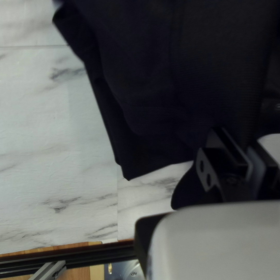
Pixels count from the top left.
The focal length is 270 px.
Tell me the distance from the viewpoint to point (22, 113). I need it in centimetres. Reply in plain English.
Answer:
Maybe 27.9 centimetres.
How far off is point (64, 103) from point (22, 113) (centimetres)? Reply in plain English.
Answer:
Estimated: 4.5 centimetres.
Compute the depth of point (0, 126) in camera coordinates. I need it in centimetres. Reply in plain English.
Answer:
Maybe 27.8 centimetres.
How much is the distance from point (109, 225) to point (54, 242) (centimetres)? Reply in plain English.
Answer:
My estimate is 8.1 centimetres.
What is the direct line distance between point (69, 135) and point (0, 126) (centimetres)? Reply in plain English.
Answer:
I get 7.4 centimetres.
